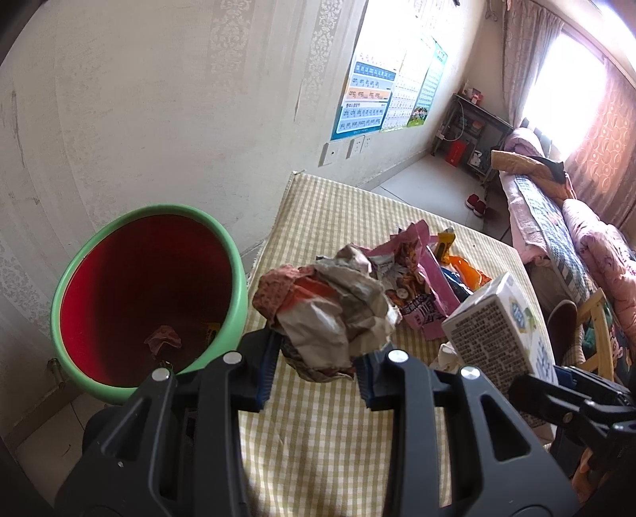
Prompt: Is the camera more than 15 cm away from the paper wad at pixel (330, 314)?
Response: no

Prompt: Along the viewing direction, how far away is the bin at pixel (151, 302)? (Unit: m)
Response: 0.342 m or so.

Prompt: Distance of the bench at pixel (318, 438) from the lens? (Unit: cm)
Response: About 16.9 cm from the camera.

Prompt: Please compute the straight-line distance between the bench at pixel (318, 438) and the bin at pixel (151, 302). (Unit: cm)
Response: They're about 34.0 cm apart.

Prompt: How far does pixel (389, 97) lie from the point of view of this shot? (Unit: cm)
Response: Maybe 87.9 cm.

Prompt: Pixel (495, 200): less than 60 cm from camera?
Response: no

